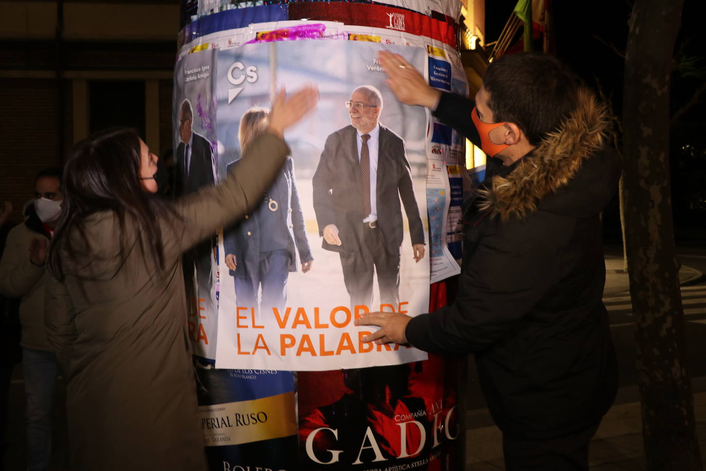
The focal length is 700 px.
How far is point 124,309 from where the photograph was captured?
7.72ft

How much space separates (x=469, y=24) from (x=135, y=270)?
19193mm

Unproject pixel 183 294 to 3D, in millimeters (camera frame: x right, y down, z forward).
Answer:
(-612, 213, 2537)

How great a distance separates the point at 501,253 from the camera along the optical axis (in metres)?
2.12

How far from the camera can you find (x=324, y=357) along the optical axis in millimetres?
2543

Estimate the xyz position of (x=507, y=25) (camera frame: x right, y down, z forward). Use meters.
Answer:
(4.47, -6.06, 20.31)

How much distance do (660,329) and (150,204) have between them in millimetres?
2692

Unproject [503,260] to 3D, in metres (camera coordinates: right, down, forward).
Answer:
(0.45, 0.08, 2.12)

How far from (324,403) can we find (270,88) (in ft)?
3.80

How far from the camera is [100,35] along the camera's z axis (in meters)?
18.0

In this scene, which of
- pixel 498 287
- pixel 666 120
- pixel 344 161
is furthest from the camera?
pixel 666 120

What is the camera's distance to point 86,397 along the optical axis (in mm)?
2361

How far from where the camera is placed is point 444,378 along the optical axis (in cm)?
278

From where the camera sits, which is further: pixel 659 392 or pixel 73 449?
pixel 659 392

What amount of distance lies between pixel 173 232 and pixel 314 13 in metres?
0.92

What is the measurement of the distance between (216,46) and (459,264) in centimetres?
126

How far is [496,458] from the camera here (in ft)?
15.6

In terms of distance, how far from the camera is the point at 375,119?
2.55 m

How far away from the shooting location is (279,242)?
2545 mm

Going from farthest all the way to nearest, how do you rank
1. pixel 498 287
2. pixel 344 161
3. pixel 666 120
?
pixel 666 120 → pixel 344 161 → pixel 498 287

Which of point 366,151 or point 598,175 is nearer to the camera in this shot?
point 598,175

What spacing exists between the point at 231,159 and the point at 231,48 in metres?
0.40

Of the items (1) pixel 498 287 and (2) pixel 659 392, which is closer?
(1) pixel 498 287
